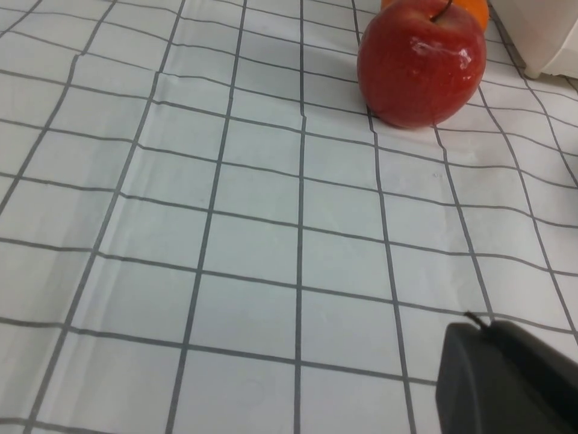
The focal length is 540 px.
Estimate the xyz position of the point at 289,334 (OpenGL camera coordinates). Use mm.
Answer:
(0, -46, -215)

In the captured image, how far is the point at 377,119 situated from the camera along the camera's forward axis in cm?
34.3

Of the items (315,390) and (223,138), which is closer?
(315,390)

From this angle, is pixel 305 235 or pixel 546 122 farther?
pixel 546 122

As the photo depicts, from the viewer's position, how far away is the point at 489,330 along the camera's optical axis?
0.11 m

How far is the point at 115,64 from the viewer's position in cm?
31.1

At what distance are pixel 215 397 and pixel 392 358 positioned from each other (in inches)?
2.95

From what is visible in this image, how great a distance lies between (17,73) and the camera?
282mm

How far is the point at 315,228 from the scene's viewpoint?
26.1cm

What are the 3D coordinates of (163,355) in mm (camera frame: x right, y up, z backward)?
(-45, -50, -194)

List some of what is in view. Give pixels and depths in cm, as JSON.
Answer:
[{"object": "glossy red apple", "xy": [421, 64], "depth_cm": 29.3}]

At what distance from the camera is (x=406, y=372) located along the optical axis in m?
0.22

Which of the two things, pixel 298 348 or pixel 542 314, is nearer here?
pixel 298 348

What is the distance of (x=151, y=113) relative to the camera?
289 millimetres

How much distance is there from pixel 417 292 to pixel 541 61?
0.863ft

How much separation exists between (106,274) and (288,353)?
7.7 centimetres

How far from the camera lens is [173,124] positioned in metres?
0.29

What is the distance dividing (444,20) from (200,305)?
0.20m
